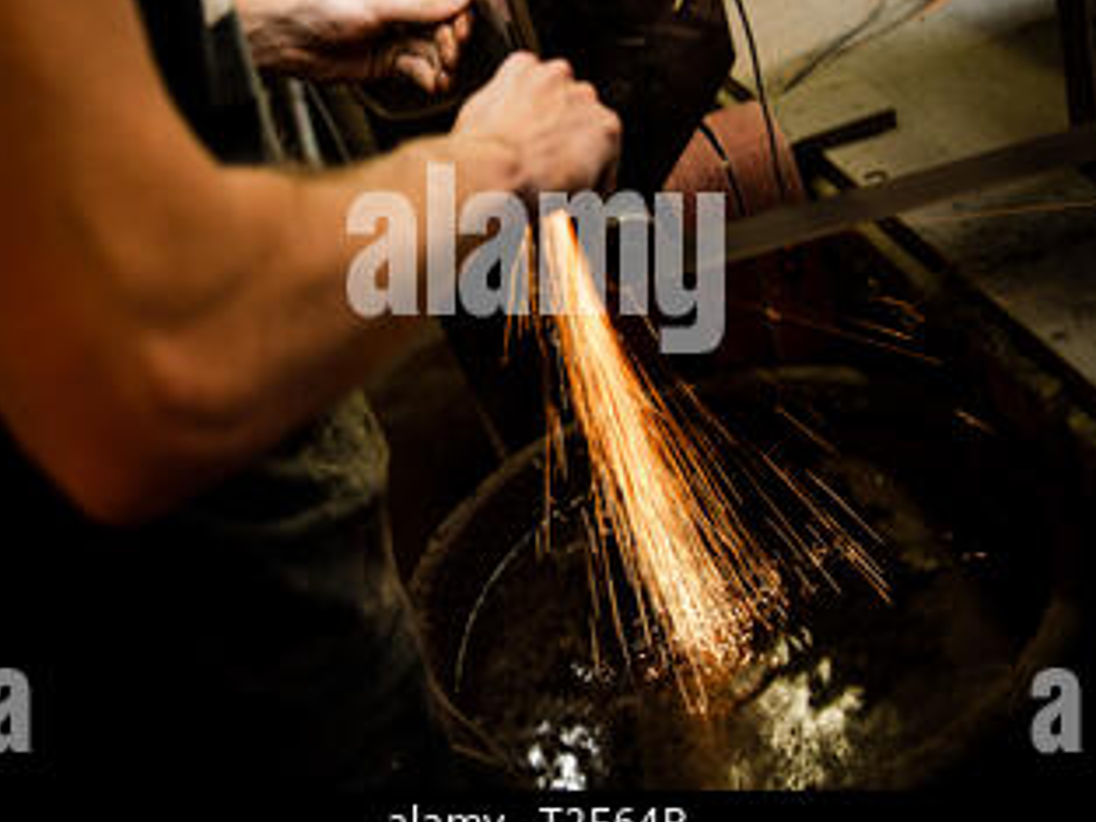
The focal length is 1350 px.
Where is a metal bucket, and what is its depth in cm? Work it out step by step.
Pixel: (828, 641)
Edges: (435, 662), (1066, 564)
Size in the image = √((1066 - 435)² + (662 - 564)²) = 639 px
Real size ≈ 45.6 cm
Distance = focal length · real size / size in the image = 1350 · 45.6 / 639 = 96.3 cm
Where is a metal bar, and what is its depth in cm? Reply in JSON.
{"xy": [1003, 166], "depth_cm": 87.3}
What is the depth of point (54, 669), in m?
0.597
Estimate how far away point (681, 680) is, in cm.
96.4
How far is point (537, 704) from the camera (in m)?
0.982
